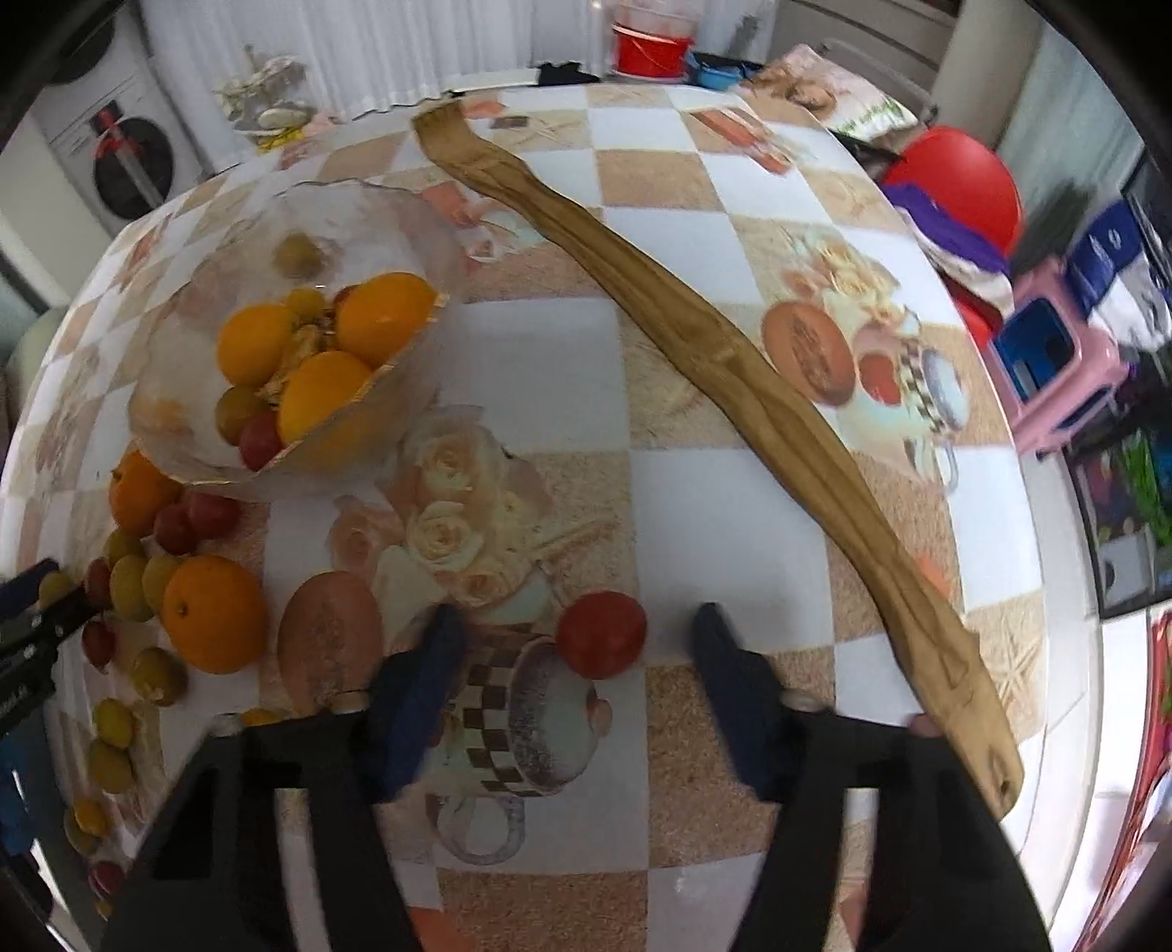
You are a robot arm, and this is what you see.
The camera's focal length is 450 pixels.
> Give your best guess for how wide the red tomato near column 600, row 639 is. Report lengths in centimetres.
2.4 centimetres
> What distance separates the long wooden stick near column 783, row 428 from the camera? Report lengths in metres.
0.132 metres
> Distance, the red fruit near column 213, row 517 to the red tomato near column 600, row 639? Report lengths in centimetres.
13.5 centimetres
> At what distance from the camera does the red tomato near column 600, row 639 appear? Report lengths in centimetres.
10.7 centimetres
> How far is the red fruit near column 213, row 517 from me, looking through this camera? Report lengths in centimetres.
11.9 centimetres
